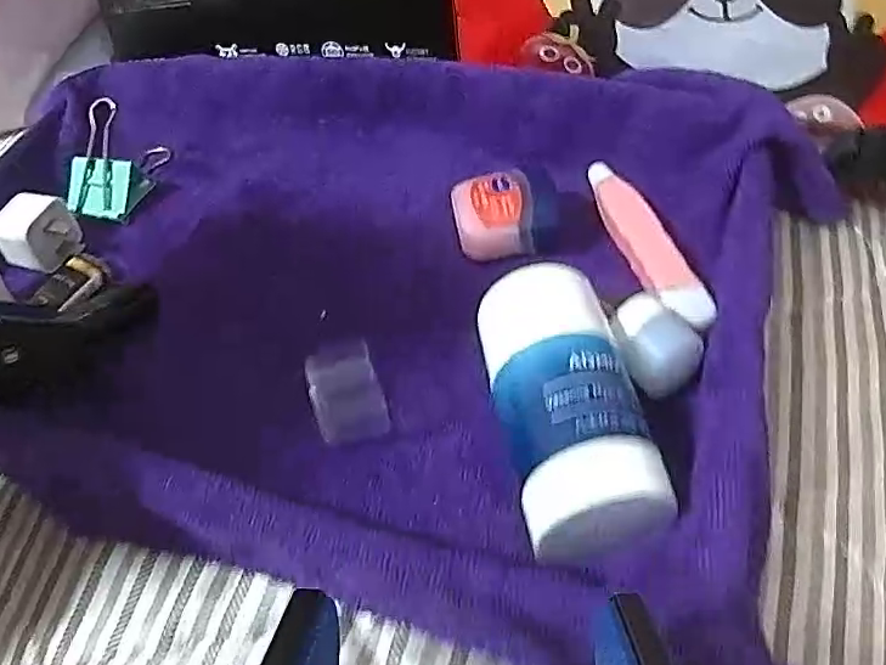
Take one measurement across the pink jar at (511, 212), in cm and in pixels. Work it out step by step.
Actual span ≈ 3.5 cm
Edge pixels: (455, 222), (556, 205)
Apparent span = √((556 − 455)² + (222 − 205)²) = 102 px
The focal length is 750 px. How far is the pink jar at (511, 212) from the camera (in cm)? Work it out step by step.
Depth = focal length × actual span ÷ apparent span = 750 × 3.5 ÷ 102 = 25.7 cm
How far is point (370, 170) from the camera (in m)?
0.29
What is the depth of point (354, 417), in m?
0.21
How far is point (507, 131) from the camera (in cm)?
28.3
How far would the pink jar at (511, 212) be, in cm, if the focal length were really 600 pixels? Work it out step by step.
Depth = focal length × actual span ÷ apparent span = 600 × 3.5 ÷ 102 = 20.6 cm
